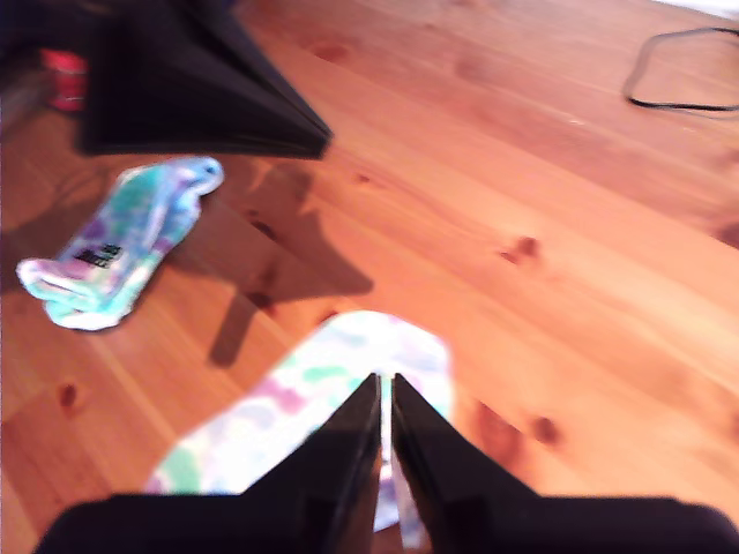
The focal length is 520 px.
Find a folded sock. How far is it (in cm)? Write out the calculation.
Location: (121, 244)
Opposite edges: (46, 313), (218, 162)
Apparent size = √((218 − 46)² + (313 − 162)²) = 229 px
Physical size ≈ 17.8 cm
Distance from the camera = focal length × physical size ÷ apparent size = 520 × 17.8 ÷ 229 = 40.4 cm
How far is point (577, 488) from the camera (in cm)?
27.7
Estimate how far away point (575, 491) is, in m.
0.277
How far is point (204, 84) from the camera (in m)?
0.174
